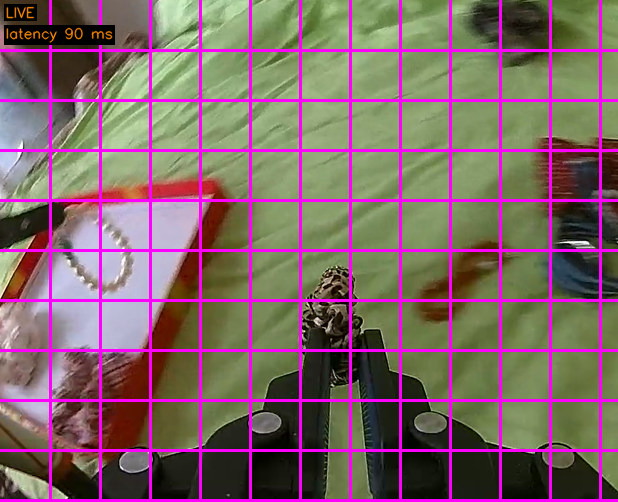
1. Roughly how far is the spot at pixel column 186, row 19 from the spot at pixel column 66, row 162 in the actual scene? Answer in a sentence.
The distance separating the spot at pixel column 186, row 19 and the spot at pixel column 66, row 162 is roughly 34.6cm.
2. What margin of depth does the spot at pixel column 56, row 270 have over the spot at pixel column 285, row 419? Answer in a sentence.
Subtracting the depth of the spot at pixel column 285, row 419 from that of the spot at pixel column 56, row 270 gives 34.2cm.
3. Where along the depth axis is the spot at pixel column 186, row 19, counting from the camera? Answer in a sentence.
The camera sees the spot at pixel column 186, row 19 at a depth of 67.8cm.
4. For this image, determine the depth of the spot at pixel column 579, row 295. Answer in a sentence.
The spot at pixel column 579, row 295 is at a depth of 22.1cm.
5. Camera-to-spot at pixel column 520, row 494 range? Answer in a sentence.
The camera depth at the spot at pixel column 520, row 494 is 6.3cm.
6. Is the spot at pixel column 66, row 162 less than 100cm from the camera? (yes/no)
Yes
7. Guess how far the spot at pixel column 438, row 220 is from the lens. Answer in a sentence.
Measured from the camera, the spot at pixel column 438, row 220 is 29.3cm away.
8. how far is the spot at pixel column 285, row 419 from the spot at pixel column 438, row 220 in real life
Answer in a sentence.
The real-world distance between the spot at pixel column 438, row 220 and the spot at pixel column 285, row 419 is approximately 23.9cm.
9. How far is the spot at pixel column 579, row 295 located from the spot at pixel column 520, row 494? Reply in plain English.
Straight-line distance, the spot at pixel column 579, row 295 to the spot at pixel column 520, row 494: 20.5cm.
